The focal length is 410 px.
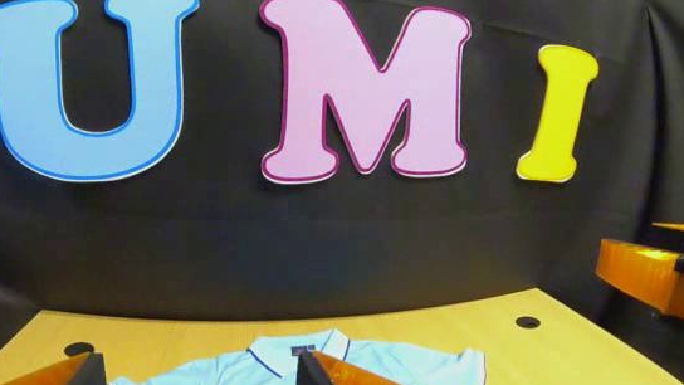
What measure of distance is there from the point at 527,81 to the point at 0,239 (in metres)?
0.981

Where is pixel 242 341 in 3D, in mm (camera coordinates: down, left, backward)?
(287, 154, -631)

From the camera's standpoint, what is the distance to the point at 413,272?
2.403 feet

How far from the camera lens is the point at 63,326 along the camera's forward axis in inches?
22.00

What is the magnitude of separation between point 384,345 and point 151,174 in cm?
49.7

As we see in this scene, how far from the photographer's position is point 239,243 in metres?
0.611

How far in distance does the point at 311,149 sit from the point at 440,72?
0.261 m

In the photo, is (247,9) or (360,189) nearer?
(247,9)

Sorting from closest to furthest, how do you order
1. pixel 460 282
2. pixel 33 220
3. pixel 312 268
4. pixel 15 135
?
pixel 15 135 < pixel 33 220 < pixel 312 268 < pixel 460 282

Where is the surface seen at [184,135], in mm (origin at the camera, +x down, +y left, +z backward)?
(-90, 215, -525)

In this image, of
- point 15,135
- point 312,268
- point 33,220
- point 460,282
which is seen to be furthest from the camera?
point 460,282

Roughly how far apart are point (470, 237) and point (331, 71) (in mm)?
429

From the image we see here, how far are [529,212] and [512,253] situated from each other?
0.336 feet

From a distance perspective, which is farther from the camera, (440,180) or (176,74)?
(440,180)

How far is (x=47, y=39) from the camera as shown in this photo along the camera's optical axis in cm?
41.8

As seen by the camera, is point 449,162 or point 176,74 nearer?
point 176,74

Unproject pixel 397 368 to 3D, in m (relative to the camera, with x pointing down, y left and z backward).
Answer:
(0.311, -0.108, -0.592)

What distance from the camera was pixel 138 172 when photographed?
1.692 feet

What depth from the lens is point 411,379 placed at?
562mm

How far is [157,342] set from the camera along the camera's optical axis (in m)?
0.582

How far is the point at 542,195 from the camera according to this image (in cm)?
77.9

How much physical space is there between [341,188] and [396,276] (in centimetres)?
22.8

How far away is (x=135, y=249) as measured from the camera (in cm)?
56.7
